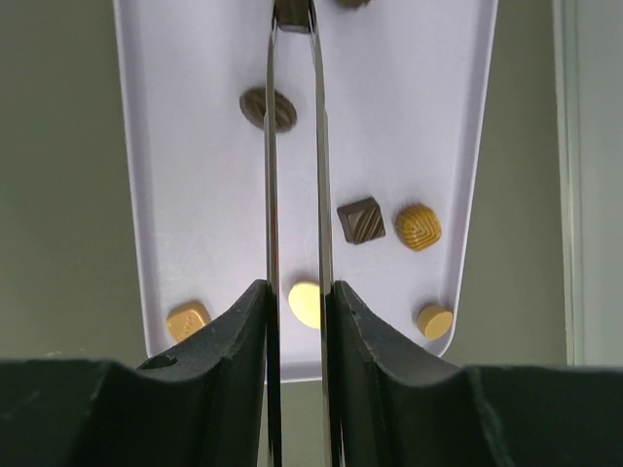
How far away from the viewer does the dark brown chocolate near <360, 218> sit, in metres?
0.25
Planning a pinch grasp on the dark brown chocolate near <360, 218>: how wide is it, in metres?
0.03
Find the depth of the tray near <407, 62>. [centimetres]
24
